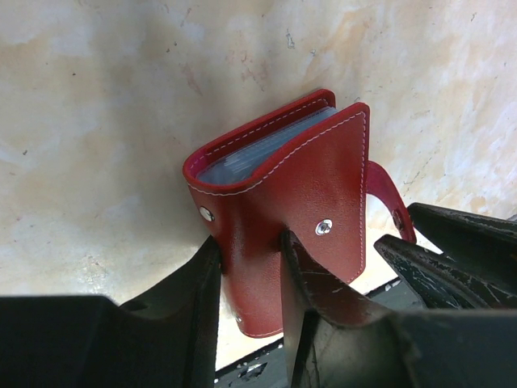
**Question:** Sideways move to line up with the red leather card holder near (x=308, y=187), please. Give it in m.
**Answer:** right: 0.021 m

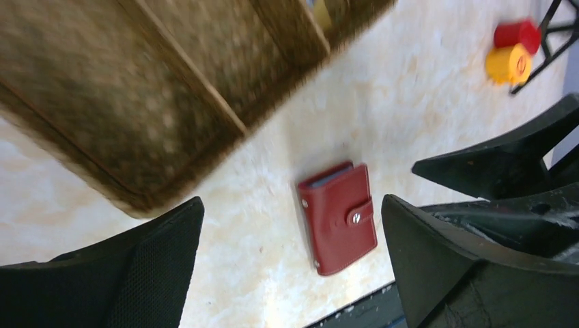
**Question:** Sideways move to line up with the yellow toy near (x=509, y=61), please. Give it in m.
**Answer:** right: 0.288 m

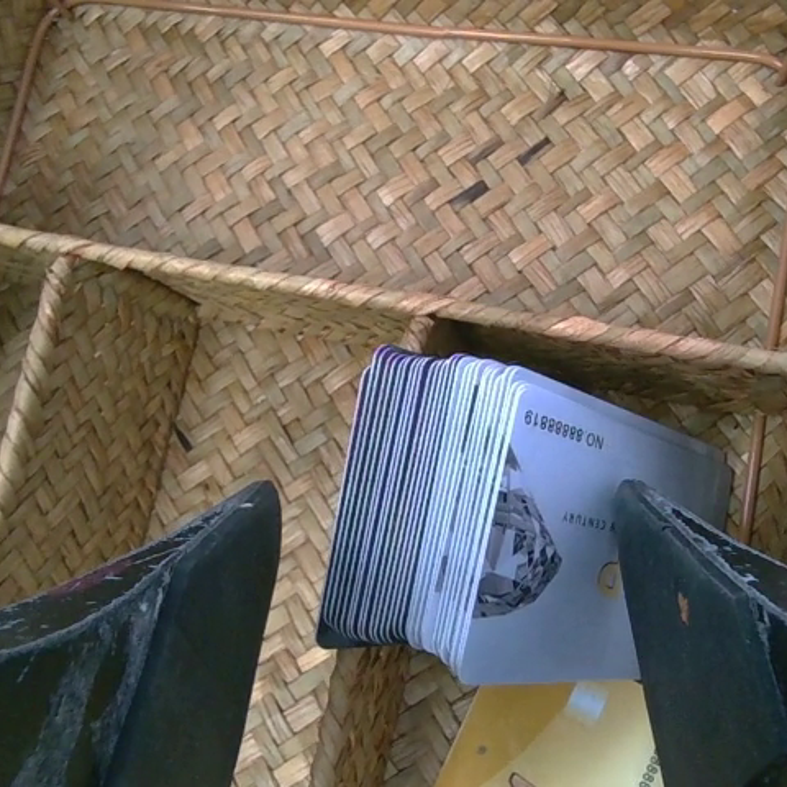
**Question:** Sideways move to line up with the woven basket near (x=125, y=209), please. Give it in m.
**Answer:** left: 0.106 m

